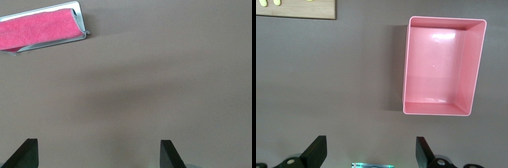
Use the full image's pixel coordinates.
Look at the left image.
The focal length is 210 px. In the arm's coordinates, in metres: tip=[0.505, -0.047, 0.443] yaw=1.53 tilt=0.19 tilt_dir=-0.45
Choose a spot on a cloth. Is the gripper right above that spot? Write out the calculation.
Cloth: pixel (25, 30)
Going straight down, the gripper lands at: (121, 46)
Gap right in the picture ≈ -0.214 m
Gap up in the picture ≈ 0.059 m
Picture right, in the arm's axes = (cos(yaw), sin(yaw)) = (cos(1.53), sin(1.53)) = (0.041, 0.999)
Picture up, in the arm's axes = (-sin(yaw), cos(yaw)) = (-0.999, 0.041)
Move = gap right × picture right + gap up × picture up = -0.214 × (0.041, 0.999) + 0.059 × (-0.999, 0.041) = (-0.068, -0.211) m
New position = tip + move = (0.505, -0.047) + (-0.068, -0.211) = (0.437, -0.258) m
Length of the move = √((-0.068)² + (-0.211)²) = 0.222 m
Lined up (within 0.02 m)? 0.222 ≥ 0.02, so no
